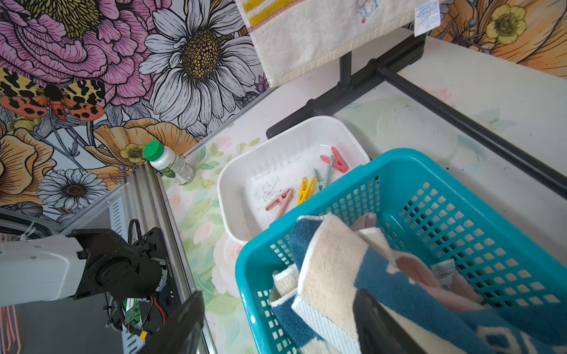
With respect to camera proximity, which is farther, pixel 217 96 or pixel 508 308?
pixel 217 96

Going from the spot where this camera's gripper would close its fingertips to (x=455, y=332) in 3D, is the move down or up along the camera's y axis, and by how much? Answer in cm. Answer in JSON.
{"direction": "down", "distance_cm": 4.9}

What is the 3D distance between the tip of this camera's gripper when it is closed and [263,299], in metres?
0.156

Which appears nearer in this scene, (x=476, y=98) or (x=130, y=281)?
(x=130, y=281)

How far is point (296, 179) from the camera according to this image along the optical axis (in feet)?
1.267

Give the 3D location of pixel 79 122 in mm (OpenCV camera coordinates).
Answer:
(-419, -124, 418)

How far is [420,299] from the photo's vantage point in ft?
0.528

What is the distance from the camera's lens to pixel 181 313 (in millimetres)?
77

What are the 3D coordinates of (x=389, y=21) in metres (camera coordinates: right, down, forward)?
(0.170, -0.233, 0.304)

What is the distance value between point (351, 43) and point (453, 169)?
0.248 metres

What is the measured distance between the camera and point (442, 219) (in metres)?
0.231

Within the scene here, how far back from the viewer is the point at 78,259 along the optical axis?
0.791 feet

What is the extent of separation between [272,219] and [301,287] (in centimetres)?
16.6

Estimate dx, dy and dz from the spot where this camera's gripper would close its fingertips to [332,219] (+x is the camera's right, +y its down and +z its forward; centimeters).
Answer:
(6.1, -1.3, 13.3)

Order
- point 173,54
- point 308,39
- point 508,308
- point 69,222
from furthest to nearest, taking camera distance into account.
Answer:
point 69,222 > point 173,54 > point 308,39 > point 508,308

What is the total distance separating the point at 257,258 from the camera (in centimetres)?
25.1

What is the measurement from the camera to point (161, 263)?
1.227 ft

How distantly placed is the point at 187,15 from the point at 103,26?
0.147 metres

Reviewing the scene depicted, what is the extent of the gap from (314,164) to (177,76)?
1.210ft

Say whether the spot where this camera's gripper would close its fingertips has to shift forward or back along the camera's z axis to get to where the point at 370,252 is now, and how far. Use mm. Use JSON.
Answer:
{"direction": "forward", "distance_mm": 98}

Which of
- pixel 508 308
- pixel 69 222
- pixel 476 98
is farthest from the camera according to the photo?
pixel 69 222

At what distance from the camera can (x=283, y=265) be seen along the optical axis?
0.957 feet

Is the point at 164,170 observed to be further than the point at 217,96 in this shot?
No

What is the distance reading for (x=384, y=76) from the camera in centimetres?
40.5

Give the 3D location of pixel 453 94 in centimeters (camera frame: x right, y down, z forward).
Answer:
(33.0, -15.9, 37.5)

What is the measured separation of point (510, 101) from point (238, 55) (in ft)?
1.805

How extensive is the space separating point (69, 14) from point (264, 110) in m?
0.365
